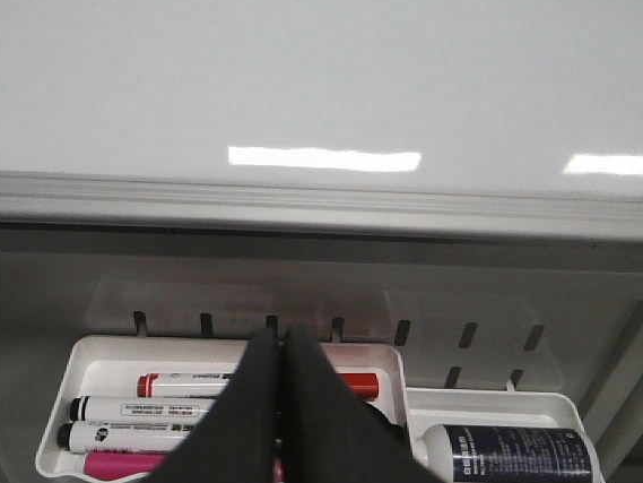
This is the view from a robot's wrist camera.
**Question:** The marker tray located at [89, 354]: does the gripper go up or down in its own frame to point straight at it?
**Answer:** Move down.

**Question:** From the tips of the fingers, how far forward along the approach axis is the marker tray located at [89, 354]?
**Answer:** Something like 0.194 m.

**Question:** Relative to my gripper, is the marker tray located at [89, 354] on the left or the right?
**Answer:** Left, that's it.

